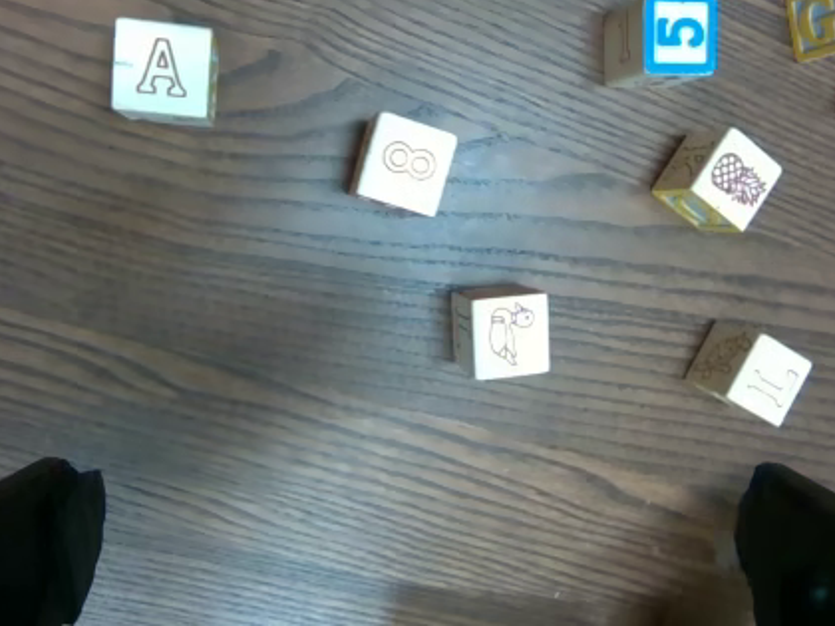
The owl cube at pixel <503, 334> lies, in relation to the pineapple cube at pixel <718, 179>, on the left side of it in the image.
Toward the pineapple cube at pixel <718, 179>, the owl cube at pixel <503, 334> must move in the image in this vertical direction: up.
